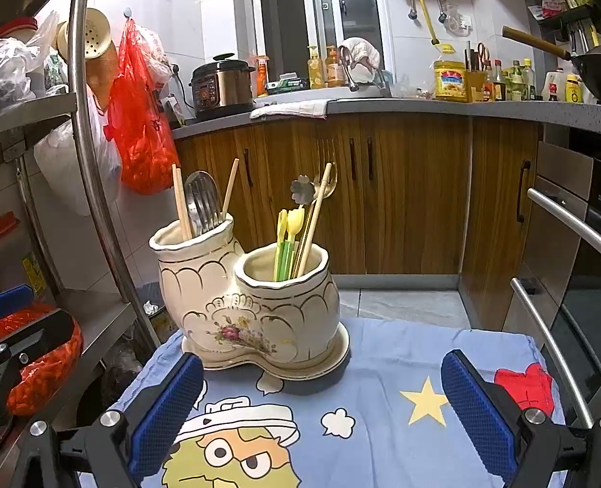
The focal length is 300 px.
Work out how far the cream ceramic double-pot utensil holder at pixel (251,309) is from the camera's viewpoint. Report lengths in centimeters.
roughly 24.1 centimeters
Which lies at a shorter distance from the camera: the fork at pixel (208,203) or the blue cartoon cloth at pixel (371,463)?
the blue cartoon cloth
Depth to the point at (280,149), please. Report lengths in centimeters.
roughly 108.0 centimeters
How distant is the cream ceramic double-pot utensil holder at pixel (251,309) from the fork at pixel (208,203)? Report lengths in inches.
roughly 4.5 inches
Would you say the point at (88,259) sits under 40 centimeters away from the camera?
no
